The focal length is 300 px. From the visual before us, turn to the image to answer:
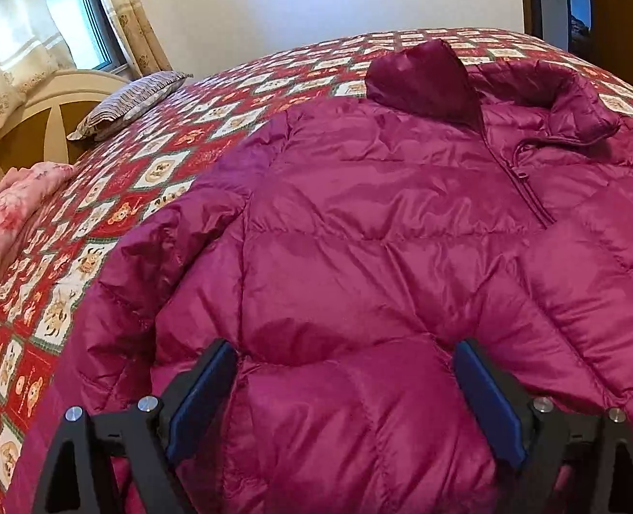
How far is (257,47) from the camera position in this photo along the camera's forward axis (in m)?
1.705

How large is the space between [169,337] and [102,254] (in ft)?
0.778

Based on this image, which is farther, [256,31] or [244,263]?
[256,31]

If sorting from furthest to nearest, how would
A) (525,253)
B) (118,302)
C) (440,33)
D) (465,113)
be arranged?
1. (440,33)
2. (465,113)
3. (118,302)
4. (525,253)

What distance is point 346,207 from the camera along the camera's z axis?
0.147 meters

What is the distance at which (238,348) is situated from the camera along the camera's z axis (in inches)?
4.44

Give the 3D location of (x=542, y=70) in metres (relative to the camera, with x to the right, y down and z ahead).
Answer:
(0.209, -0.181, 0.178)

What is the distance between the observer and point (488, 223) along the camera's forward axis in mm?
124

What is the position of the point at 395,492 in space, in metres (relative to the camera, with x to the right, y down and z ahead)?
(0.020, 0.066, 0.062)

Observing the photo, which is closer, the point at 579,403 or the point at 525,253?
the point at 579,403

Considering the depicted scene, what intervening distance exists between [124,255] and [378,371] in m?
0.139

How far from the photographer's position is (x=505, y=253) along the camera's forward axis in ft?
0.357

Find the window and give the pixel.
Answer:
[75, 9]

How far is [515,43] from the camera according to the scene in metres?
0.491

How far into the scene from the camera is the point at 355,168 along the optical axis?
0.169 m

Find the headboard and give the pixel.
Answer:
(27, 115)

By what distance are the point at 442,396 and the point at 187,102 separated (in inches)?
36.38

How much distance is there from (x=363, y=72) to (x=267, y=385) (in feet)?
1.618

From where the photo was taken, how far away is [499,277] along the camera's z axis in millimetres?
102
